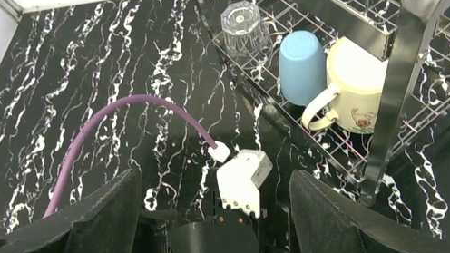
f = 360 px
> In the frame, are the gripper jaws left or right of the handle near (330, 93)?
left
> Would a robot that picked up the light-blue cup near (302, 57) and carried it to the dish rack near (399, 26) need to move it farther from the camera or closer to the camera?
closer
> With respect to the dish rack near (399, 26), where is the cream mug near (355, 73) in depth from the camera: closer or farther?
farther
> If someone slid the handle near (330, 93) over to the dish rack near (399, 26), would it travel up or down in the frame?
up
